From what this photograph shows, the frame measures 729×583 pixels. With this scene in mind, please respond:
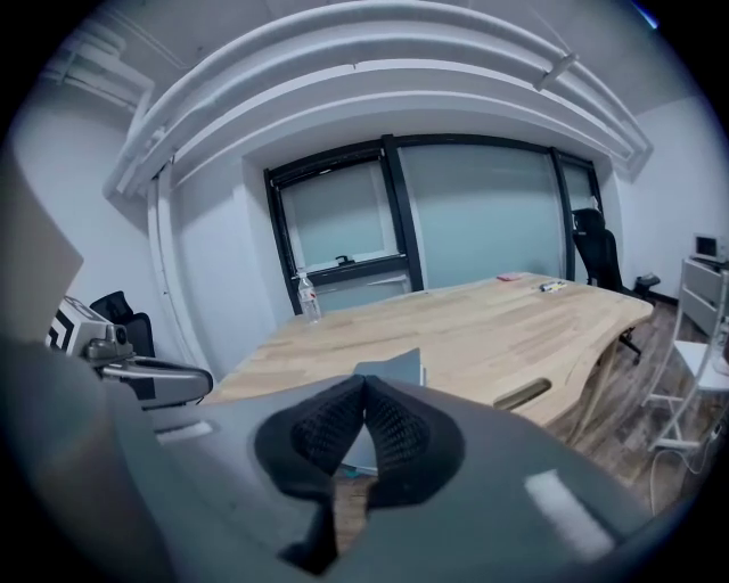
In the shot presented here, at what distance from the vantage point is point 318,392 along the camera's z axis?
0.082 metres

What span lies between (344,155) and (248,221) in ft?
2.568

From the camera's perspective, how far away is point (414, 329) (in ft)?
1.674

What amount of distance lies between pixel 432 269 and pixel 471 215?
0.526 meters

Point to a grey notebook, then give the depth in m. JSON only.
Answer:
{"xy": [393, 371], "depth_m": 0.300}

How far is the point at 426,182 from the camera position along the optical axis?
1.108 metres

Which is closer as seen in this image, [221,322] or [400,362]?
[400,362]

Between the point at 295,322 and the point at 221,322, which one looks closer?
the point at 295,322

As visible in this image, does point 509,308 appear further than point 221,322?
No

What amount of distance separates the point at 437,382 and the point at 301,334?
539 mm

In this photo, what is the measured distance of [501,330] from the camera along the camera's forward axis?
0.375 metres

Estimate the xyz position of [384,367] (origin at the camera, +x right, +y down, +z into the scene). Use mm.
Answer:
(39, 153, 328)

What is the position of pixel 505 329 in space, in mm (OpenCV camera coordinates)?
(371, 102, 376)

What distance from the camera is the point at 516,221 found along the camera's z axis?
43.72 inches

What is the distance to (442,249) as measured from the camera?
120.3 centimetres

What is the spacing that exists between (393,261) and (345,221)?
455mm

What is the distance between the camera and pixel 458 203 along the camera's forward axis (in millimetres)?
1123

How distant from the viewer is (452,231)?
1171 millimetres
